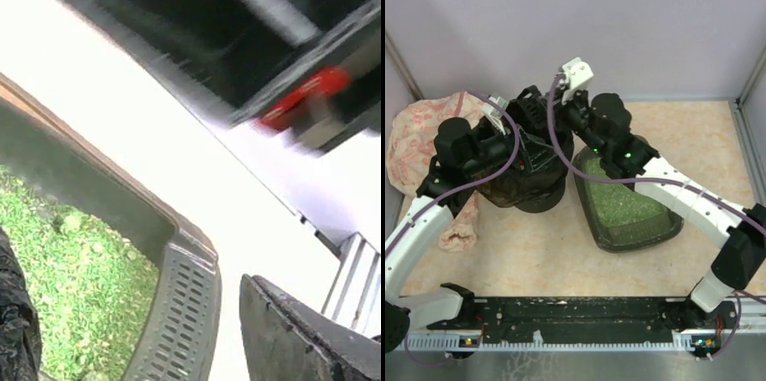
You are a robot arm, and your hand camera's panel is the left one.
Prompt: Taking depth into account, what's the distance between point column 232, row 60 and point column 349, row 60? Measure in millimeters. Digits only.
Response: 22

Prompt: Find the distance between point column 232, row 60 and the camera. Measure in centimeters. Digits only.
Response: 11.6

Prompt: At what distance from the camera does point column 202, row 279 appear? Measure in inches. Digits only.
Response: 21.0

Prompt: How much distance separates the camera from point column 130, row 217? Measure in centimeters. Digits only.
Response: 57.8

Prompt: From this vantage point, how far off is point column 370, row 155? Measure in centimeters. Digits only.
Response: 82.1

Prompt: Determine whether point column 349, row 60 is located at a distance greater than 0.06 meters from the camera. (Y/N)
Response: Y.

